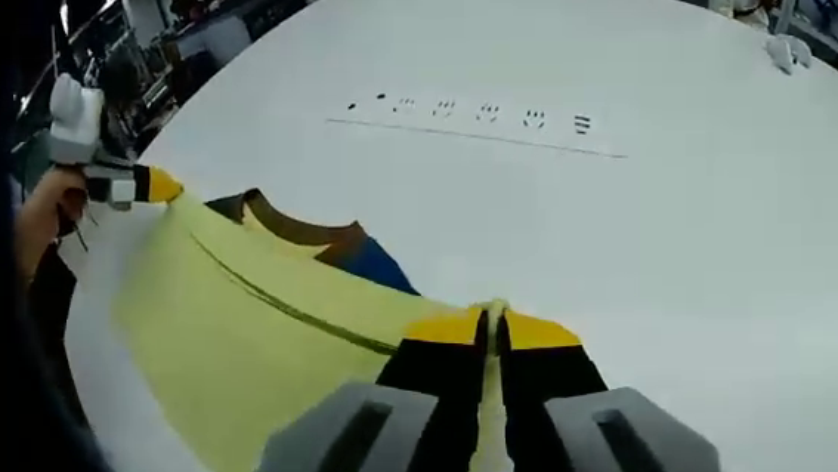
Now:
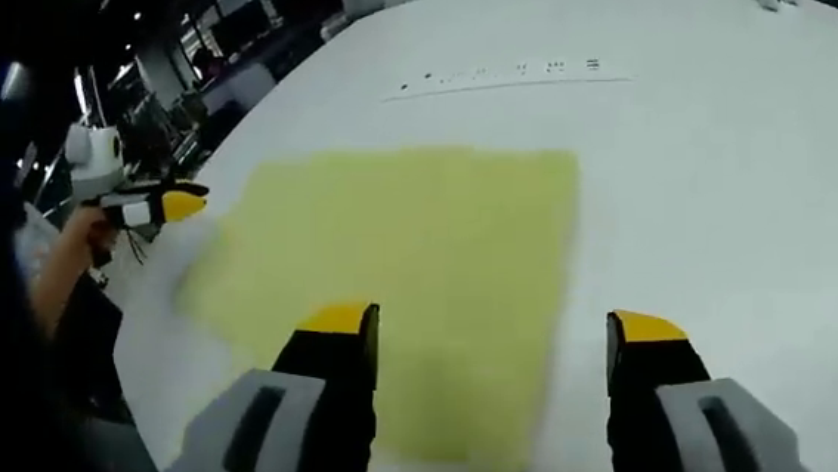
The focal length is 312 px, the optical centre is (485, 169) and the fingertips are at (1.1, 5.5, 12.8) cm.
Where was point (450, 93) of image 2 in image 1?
[401, 131]
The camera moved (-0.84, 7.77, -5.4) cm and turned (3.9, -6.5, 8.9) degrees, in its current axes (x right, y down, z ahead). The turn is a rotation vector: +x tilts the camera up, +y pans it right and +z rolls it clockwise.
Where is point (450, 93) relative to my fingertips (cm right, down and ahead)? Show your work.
Match in image 1: (401, 131)
Lens distortion: small
With the camera's turn undone = (401, 131) rotated by (-3.9, 6.5, -8.9) degrees = (435, 163)
Parallax in y = 163 - 93 = 70 px
Pixels from centre = 163 - 169 = -6 px
Depth = (focal length * move down - pixels from centre * move ahead) / parallax = (312 * 7.77 - (-6) * (-5.4)) / 70 = (2424.24 - 32.4) / 70 = 2391.84 / 70 = 34.2 cm
Right of the camera: about -4.0 cm
Down from the camera: about -8.4 cm
Offset = (right, down, depth) - fingertips = (-4.0, -8.4, 34.2) - (1.1, 5.5, 12.8) = (-5.1, -13.9, 21.4) cm
Between the fingers? no
